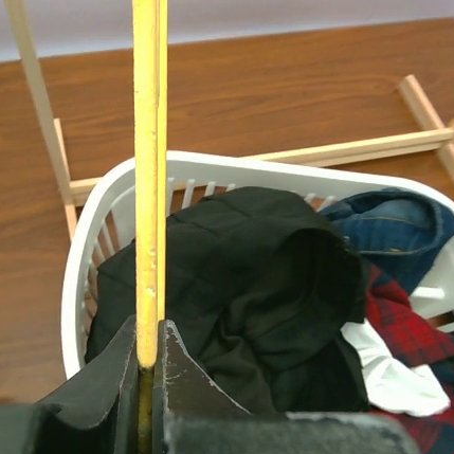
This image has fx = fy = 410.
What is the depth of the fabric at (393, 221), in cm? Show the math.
True size ≈ 9.5 cm
Edges: (359, 194), (435, 256)
Size in the image = √((435 - 359)² + (256 - 194)²) = 98 px
Depth = focal length · true size / size in the image = 410 · 9.5 / 98 = 39.7 cm
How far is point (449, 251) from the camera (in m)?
0.43
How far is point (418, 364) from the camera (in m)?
0.36
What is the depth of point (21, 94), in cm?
64.0
